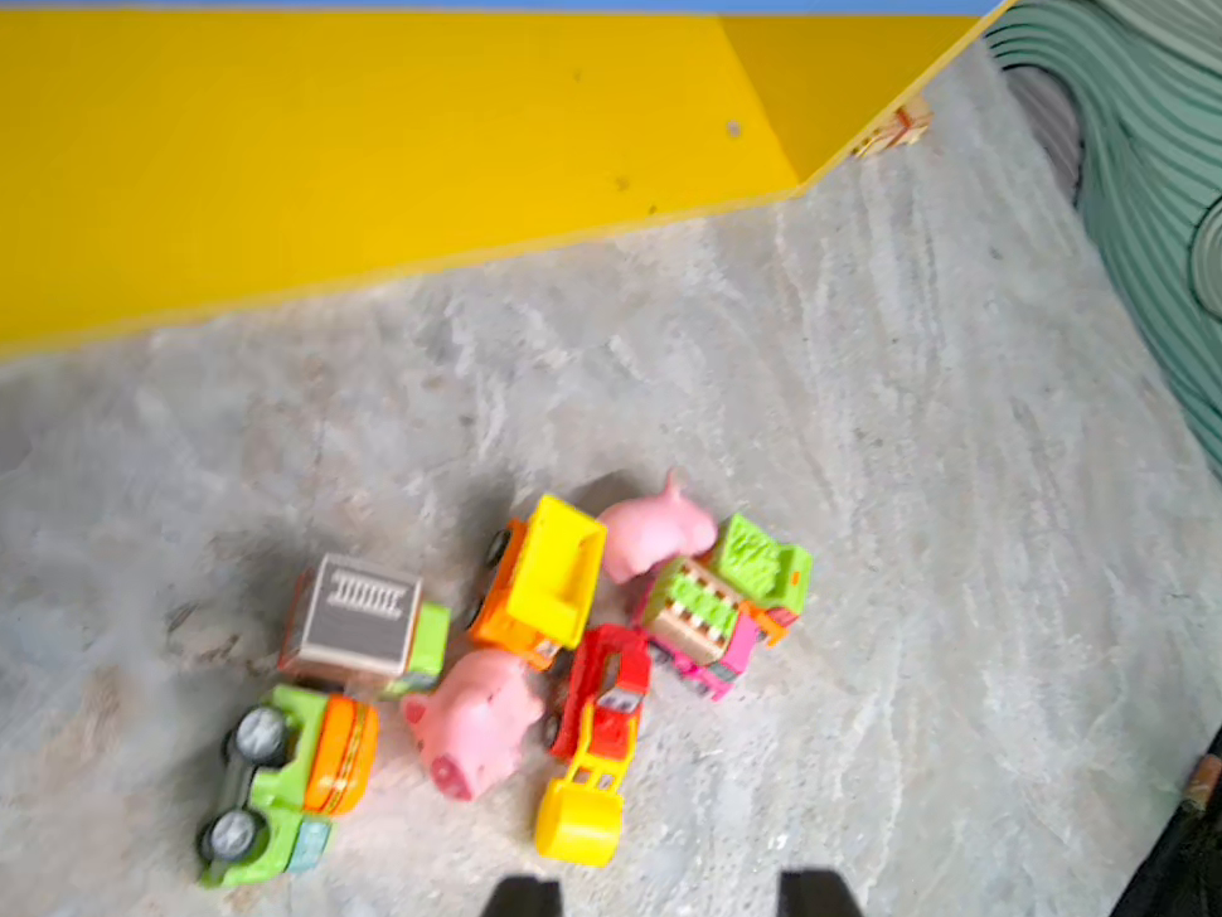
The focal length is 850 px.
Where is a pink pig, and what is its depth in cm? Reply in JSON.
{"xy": [471, 721], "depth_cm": 24.2}
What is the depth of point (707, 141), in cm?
41.9
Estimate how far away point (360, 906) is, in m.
0.245
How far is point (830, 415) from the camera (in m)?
0.420
